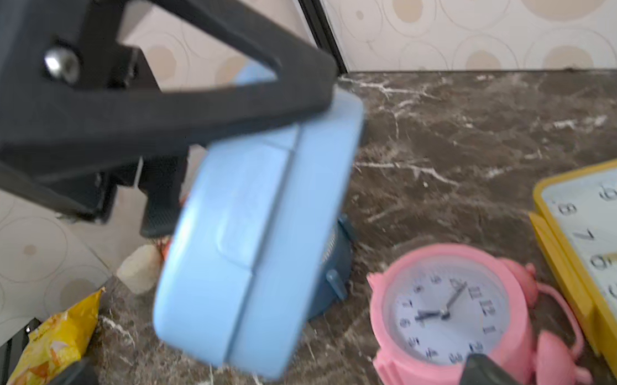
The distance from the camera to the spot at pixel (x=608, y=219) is 28.8 centimeters.
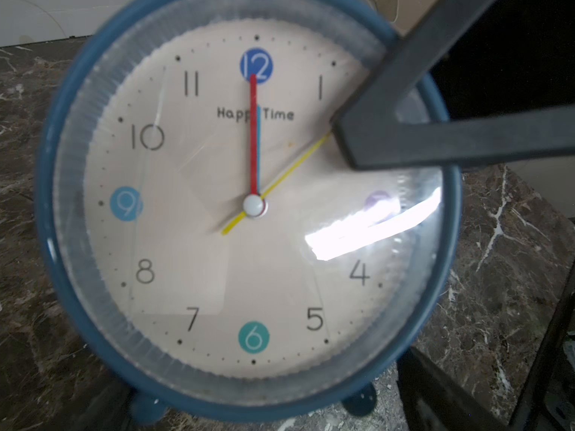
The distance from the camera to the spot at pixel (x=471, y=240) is 38.1 centimeters.
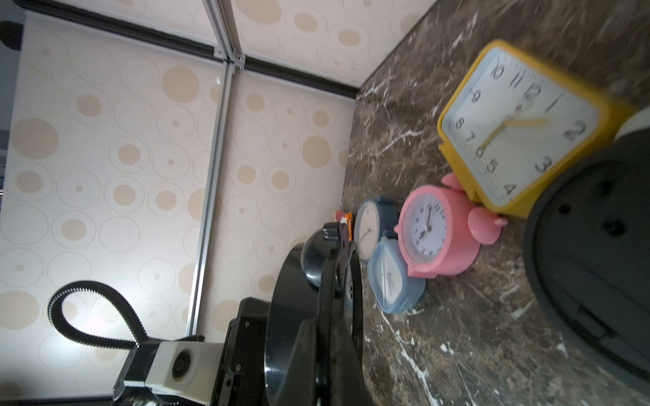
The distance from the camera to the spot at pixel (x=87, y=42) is 64.0 centimeters.
